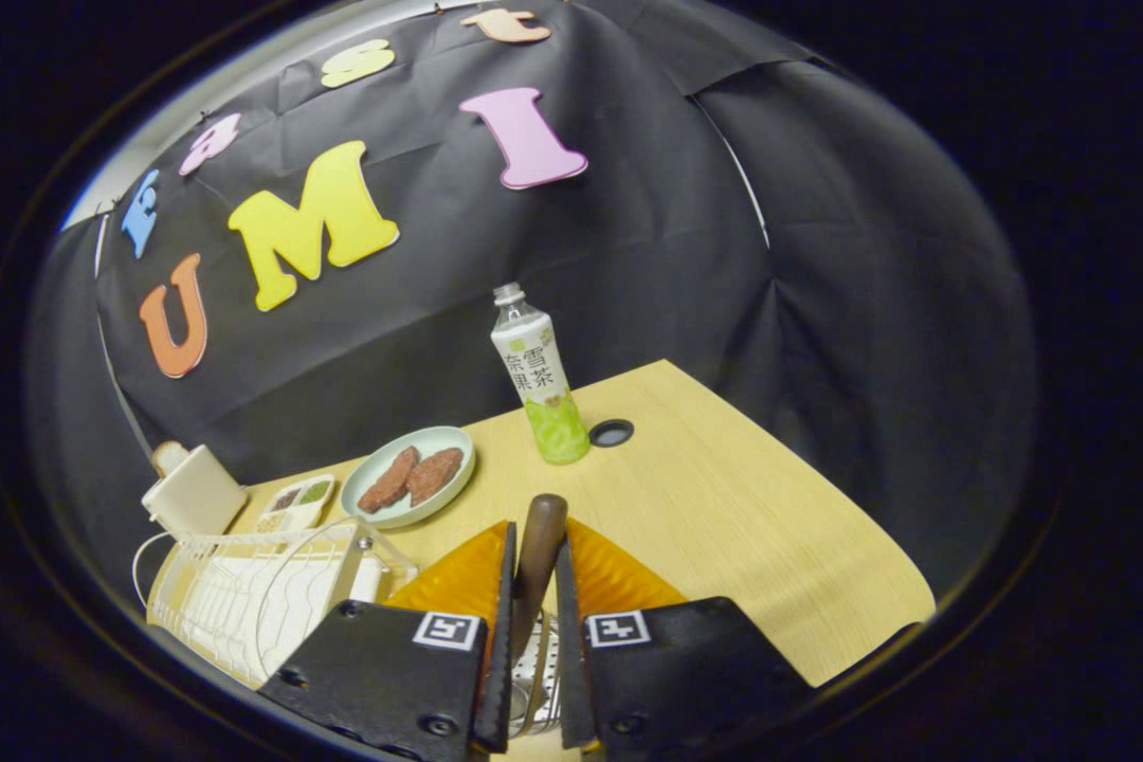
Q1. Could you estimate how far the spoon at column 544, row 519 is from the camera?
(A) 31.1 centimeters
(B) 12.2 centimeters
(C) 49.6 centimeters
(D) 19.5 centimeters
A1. B

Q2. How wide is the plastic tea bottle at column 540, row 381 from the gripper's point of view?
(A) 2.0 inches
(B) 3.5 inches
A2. A

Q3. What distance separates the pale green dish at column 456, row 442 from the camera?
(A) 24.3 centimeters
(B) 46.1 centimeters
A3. B

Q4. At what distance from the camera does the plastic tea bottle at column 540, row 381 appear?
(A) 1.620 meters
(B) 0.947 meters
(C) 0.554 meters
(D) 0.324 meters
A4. D

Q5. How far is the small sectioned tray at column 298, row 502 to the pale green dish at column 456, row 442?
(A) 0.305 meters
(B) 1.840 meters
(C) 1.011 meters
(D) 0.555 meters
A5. A

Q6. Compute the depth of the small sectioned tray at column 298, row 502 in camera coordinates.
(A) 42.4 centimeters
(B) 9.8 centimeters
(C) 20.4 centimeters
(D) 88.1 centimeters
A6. A

